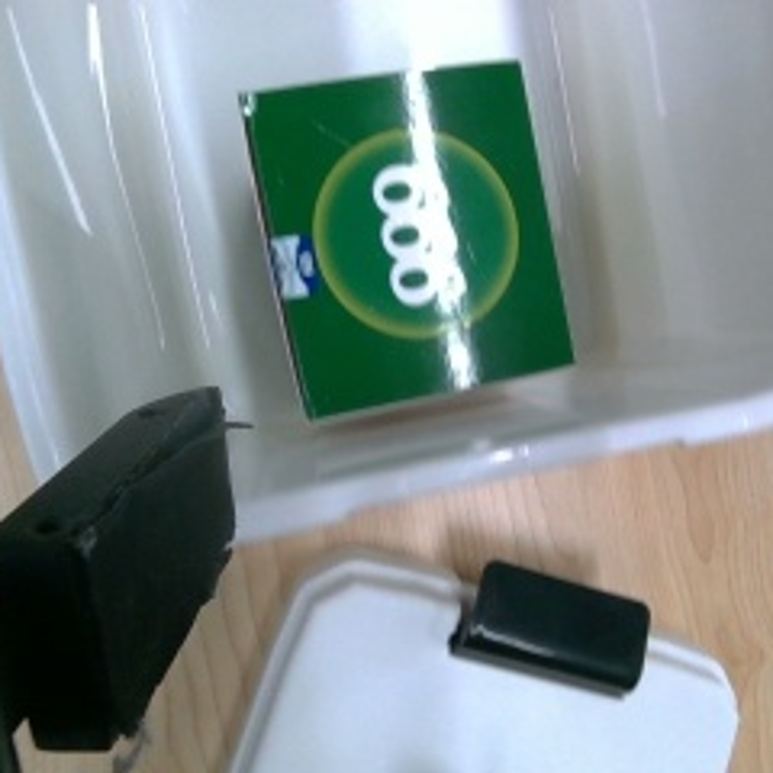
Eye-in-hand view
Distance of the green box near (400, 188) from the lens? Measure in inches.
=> 7.3 inches
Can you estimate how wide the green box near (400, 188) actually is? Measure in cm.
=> 7.5 centimeters
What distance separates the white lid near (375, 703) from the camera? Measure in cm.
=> 23.9 centimeters
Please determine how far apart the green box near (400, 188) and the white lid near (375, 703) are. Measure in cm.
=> 17.0 centimeters
